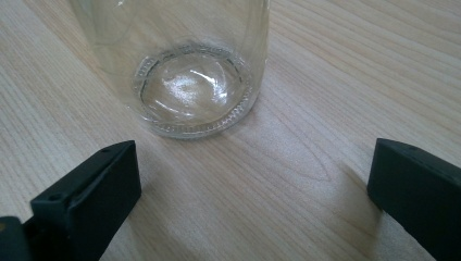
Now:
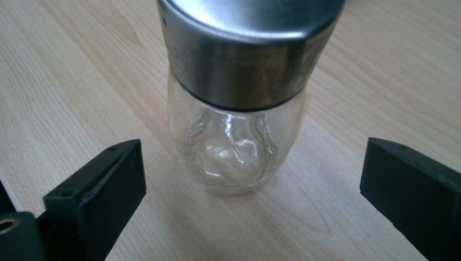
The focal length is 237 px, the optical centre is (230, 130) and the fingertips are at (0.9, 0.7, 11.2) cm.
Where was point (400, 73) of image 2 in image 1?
out of view
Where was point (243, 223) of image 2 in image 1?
[210, 175]
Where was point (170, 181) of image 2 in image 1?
[116, 129]
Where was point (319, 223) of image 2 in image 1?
[315, 169]
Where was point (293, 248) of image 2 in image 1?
[279, 203]
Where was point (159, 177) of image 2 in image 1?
[102, 127]
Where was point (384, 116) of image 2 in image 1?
[395, 38]
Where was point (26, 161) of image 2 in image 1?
out of view
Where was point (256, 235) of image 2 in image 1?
[227, 189]
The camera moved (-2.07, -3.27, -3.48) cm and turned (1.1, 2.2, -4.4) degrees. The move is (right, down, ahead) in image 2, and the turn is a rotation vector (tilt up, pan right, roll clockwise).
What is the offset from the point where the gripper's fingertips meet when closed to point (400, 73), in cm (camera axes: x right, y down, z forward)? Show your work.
Same point in image 1: out of view, so can't triangulate
Estimated depth ~ 19.5 cm
Right of the camera ~ 14.2 cm
Down from the camera ~ -4.7 cm
Offset = (right, down, depth) - fingertips = (14.2, -4.7, 19.5) - (0.9, 0.7, 11.2) = (13.3, -5.4, 8.3) cm
Is that point where the fingertips would close? no
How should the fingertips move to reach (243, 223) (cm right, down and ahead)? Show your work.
Same point in image 1: (210, 175)
Lens distortion: small
Without the rotation = (210, 175) rotated by (-1.1, -2.2, 4.4) degrees = (197, 178)
Parallax in x = 197 - 243 = -46 px
Pixels from centre = 197 - 230 = -33 px
Depth = (focal length * move right - pixels from centre * move ahead) / parallax = (237 * (-2.07) - (-33) * (-3.48)) / (-46) = (-490.59 - 114.84) / (-46) = -605.43 / (-46) = 13.2 cm
Right of the camera = (x - centre x) * depth / focal length = (243 - 230) * 13.2 / 237 = 0.7 cm
Down from the camera = (y - centre y) * depth / focal length = (223 - 130) * 13.2 / 237 = 5.2 cm
Offset = (right, down, depth) - fingertips = (0.7, 5.2, 13.2) - (0.9, 0.7, 11.2) = (-0.2, 4.5, 2.0) cm
Is that point where the fingertips would close? no
